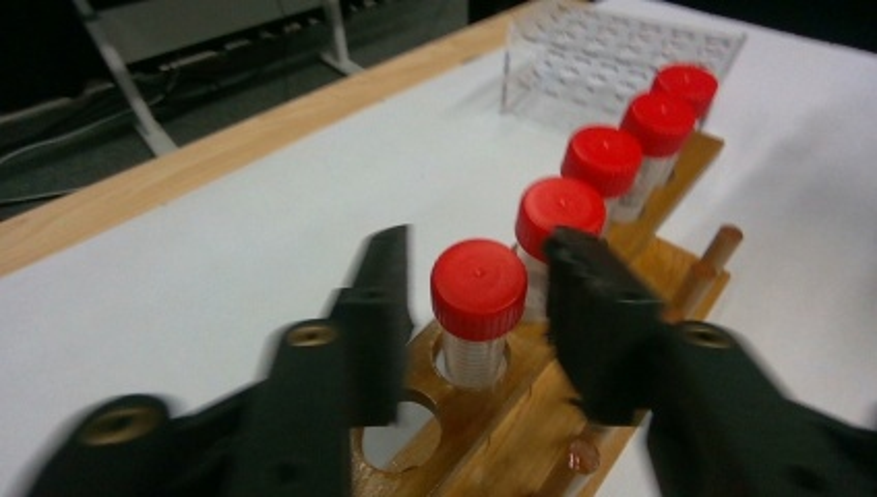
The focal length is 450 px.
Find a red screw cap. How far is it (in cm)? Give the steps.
Location: (561, 201)
Edge pixels: (515, 233), (596, 193)
Size in pixels = √((596 - 515)² + (233 - 193)²) = 90 px
True size ≈ 1.9 cm
Depth = focal length · true size / size in pixels = 450 · 1.9 / 90 = 9.5 cm
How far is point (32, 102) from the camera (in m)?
1.61
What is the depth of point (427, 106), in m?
0.40
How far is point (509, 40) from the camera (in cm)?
34.3
